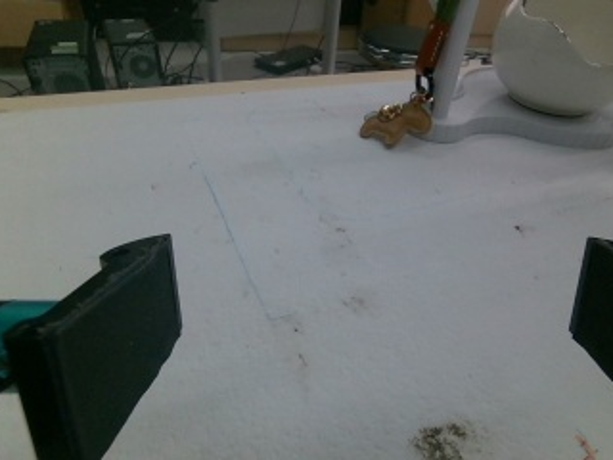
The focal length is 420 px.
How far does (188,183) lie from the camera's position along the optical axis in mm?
276

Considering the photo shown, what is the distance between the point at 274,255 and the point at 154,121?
0.183m

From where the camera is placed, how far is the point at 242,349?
7.14 inches

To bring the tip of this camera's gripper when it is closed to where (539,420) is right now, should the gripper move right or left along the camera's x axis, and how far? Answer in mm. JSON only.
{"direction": "right", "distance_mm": 77}

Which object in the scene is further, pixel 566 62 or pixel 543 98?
pixel 543 98

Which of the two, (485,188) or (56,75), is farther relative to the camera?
(56,75)

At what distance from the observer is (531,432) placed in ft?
0.515

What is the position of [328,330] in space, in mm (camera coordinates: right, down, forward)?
(10, 46, 191)

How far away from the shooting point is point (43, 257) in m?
0.218

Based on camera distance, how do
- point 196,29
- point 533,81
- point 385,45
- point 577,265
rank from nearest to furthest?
point 577,265
point 533,81
point 385,45
point 196,29

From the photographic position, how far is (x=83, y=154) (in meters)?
0.296

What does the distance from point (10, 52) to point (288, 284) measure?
2.407 metres

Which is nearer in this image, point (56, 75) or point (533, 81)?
point (533, 81)

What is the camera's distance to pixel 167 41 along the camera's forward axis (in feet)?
7.868

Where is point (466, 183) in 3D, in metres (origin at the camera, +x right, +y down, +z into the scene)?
(0.116, -0.034, 0.295)

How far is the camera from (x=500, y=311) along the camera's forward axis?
20.4cm

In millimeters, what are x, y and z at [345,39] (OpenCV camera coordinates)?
(244, -1173, 2541)

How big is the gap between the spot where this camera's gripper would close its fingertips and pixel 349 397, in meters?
0.080

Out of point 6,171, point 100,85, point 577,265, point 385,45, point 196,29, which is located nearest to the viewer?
point 577,265

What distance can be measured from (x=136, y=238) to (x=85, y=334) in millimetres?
180

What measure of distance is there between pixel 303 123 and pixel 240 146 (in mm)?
65

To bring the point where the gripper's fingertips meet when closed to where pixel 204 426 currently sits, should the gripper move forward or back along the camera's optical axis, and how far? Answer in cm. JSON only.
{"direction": "forward", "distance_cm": 4.3}

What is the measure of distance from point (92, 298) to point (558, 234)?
0.269 meters

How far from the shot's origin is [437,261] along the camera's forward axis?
0.229 meters

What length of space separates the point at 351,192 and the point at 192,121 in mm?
152

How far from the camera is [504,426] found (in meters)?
0.158

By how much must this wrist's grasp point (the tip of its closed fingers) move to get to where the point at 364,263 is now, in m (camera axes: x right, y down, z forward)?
(0.015, 0.011, 0.113)
